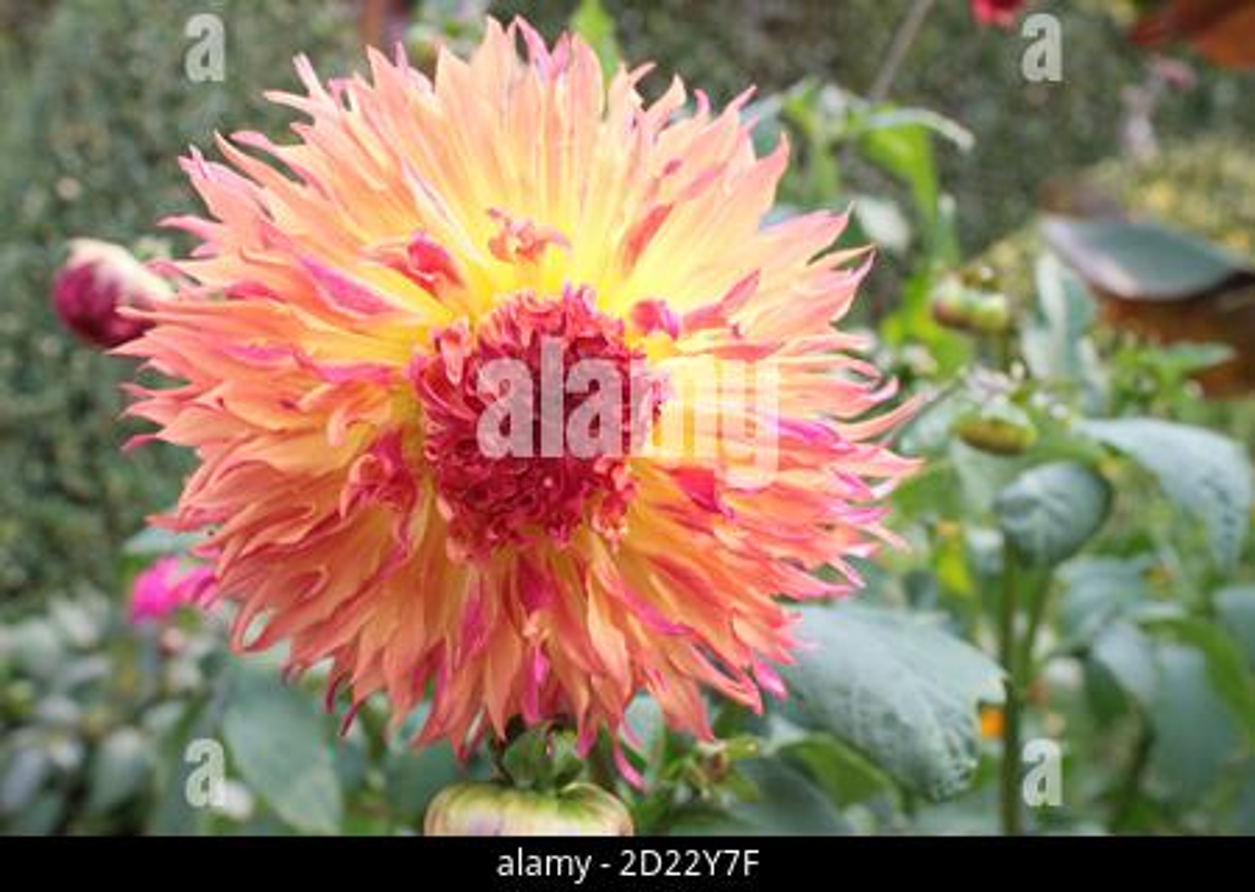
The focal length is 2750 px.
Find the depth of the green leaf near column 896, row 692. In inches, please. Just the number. 22.2
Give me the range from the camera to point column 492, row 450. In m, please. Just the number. 0.488
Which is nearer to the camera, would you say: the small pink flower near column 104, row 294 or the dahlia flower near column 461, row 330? dahlia flower
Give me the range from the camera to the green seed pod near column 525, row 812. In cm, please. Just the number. 49.7
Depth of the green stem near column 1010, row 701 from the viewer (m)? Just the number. 0.664
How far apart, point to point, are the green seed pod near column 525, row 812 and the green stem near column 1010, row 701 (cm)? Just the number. 20.0
